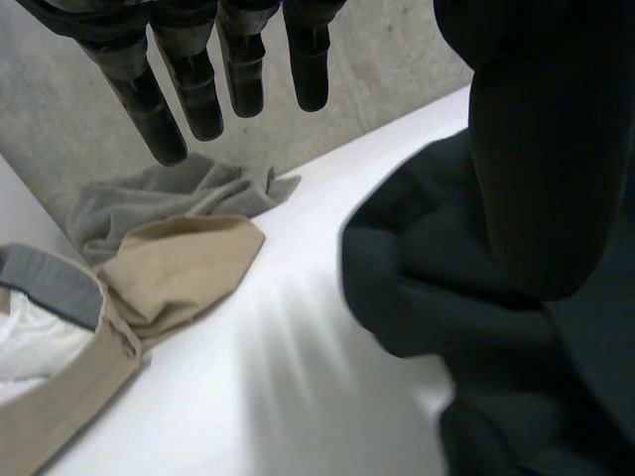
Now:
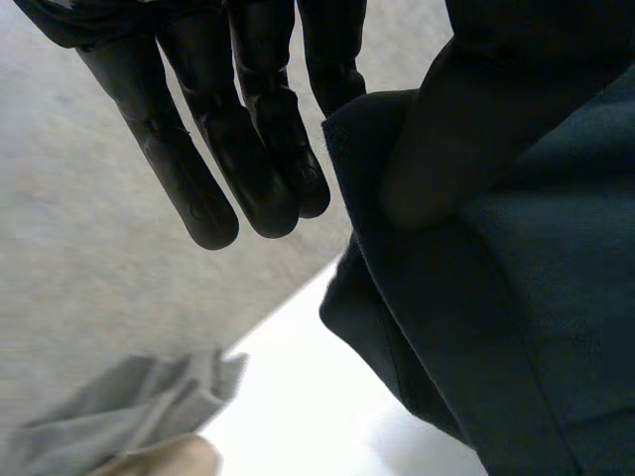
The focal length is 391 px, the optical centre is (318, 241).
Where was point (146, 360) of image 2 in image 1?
[204, 160]
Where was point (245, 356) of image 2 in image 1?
[298, 177]
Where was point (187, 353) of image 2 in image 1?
[243, 166]
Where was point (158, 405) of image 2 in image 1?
[212, 192]
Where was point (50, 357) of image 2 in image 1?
[120, 132]
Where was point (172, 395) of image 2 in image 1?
[226, 188]
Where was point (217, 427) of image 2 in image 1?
[265, 220]
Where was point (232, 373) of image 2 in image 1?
[284, 188]
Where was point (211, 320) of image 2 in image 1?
[272, 141]
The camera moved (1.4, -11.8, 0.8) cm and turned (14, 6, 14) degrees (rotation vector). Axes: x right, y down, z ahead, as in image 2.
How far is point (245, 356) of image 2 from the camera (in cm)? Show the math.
In image 1: (298, 177)
Lens distortion: small
With the camera's turn undone = (298, 177) rotated by (-14, -6, -14) degrees = (254, 284)
Shift in y = 284 − 356 = -72 px
Pixels from centre = 284 − 241 = 43 px
Depth = (focal length × move down − pixels from centre × move ahead) / shift = (391 × (-11.8) − 43 × 0.8) / (-72) = (-4613.8 − 34.4) / (-72) = -4648.2 / (-72) = 64.6 cm
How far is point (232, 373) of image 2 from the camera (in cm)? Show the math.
In image 1: (284, 188)
Lens distortion: small
With the camera's turn undone = (284, 188) rotated by (-14, -6, -14) degrees = (242, 298)
Shift in y = 298 − 373 = -75 px
Pixels from centre = 298 − 241 = 57 px
Depth = (focal length × move down − pixels from centre × move ahead) / shift = (391 × (-11.8) − 57 × 0.8) / (-75) = (-4613.8 − 45.6) / (-75) = -4659.4 / (-75) = 62.1 cm
